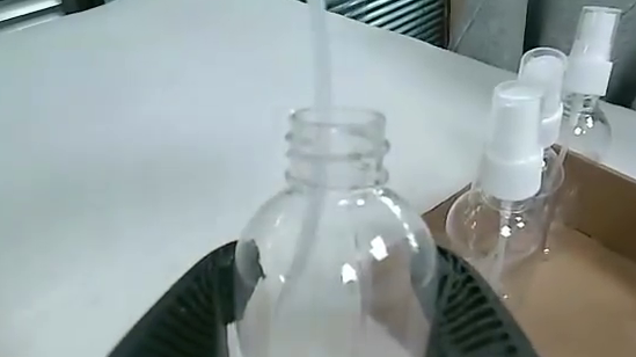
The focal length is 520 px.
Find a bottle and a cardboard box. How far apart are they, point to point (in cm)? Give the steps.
Bottle: pixel (334, 325), depth ~ 11.4 cm
Cardboard box: pixel (594, 313), depth ~ 30.2 cm
Difference in the image plane ~ 15.6 cm
Depth difference = 30.2 - 11.4 = 18.8 cm
Total distance = sqrt(difference in the image plane**2 + depth difference**2) = sqrt(15.6**2 + 18.8**2) = 24.4 cm
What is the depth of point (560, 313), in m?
0.302
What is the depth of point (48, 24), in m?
0.621
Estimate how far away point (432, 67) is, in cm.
55.6
